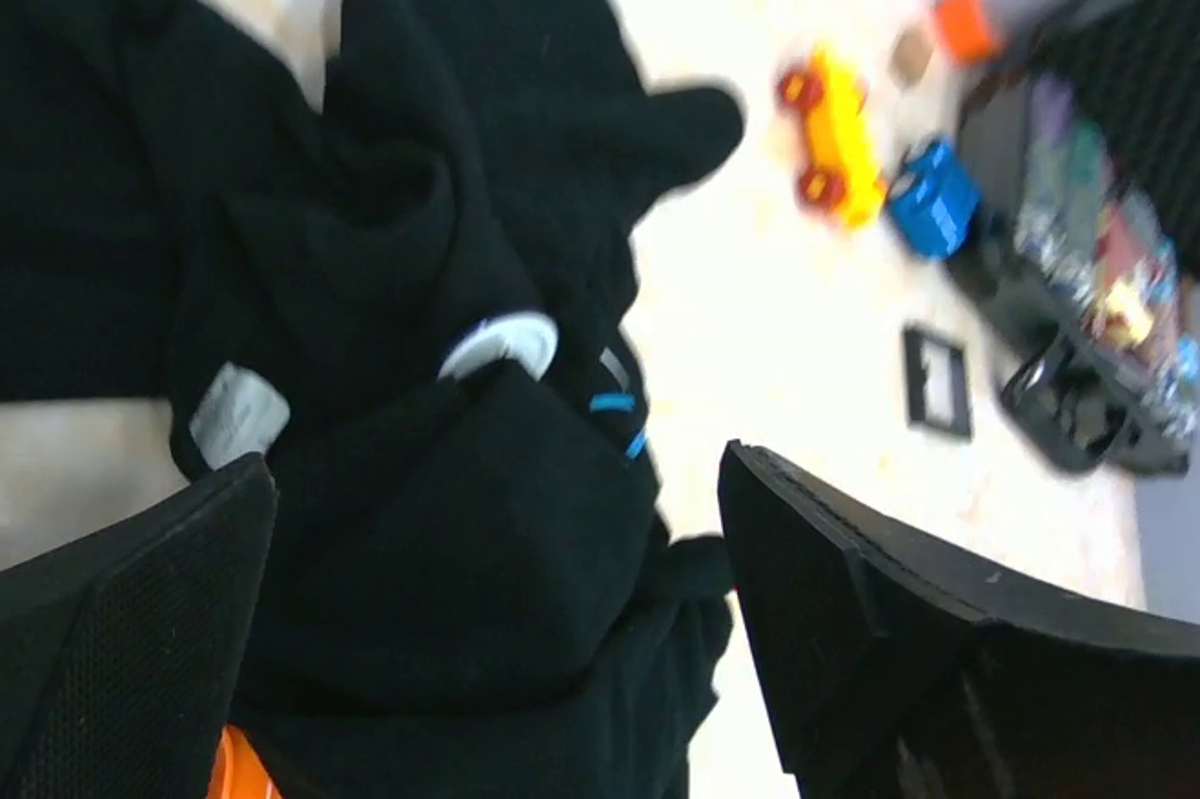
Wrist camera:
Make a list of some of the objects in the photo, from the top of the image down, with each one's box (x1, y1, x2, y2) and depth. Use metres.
- brown round object: [890, 24, 934, 87], 0.604 m
- yellow toy car: [778, 47, 887, 229], 0.475 m
- black storage bin: [947, 75, 1196, 475], 0.627 m
- blue object: [887, 137, 981, 258], 0.526 m
- white round object: [439, 311, 559, 380], 0.234 m

